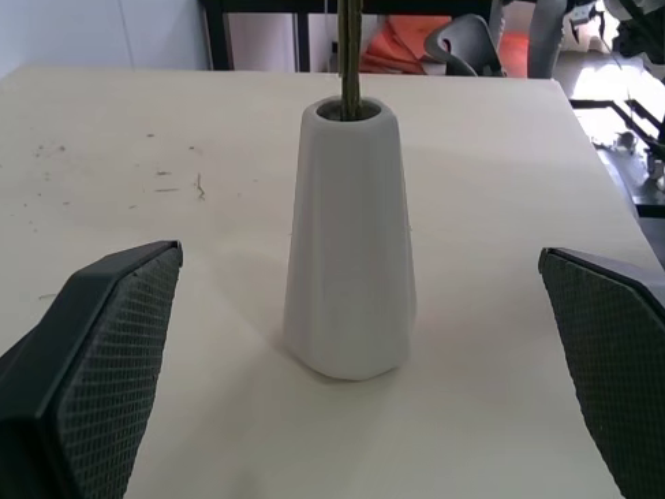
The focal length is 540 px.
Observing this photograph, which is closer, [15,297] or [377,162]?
[377,162]

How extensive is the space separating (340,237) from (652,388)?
0.185 metres

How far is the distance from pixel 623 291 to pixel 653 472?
2.4 centimetres

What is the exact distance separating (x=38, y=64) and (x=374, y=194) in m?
0.816

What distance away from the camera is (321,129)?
0.229m

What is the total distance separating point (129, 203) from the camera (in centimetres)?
45.2

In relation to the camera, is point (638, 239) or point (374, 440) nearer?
point (374, 440)

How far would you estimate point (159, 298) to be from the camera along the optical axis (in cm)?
9.2

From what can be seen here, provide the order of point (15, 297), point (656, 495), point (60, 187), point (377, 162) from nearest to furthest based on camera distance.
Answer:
point (656, 495), point (377, 162), point (15, 297), point (60, 187)

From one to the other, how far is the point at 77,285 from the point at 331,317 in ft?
0.653

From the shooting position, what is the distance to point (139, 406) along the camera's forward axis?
0.268ft

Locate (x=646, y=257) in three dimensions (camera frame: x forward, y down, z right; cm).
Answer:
(35.2, 0.5, 20.5)

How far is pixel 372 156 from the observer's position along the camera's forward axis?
9.29 inches

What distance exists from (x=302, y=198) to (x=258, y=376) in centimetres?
10.1

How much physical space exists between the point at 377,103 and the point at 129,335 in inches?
7.46

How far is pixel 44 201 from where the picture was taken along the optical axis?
45.7 cm

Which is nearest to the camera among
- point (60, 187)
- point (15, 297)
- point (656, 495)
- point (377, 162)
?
point (656, 495)

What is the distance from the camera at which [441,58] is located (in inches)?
40.08

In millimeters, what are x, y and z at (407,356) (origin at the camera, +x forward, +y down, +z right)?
(295, 58, 41)

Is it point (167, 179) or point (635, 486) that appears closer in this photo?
point (635, 486)

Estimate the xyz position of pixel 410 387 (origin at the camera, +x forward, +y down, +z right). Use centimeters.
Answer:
(28.2, 7.1, 4.0)

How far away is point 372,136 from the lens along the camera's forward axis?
0.230 meters

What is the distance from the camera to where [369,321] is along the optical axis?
0.271 meters
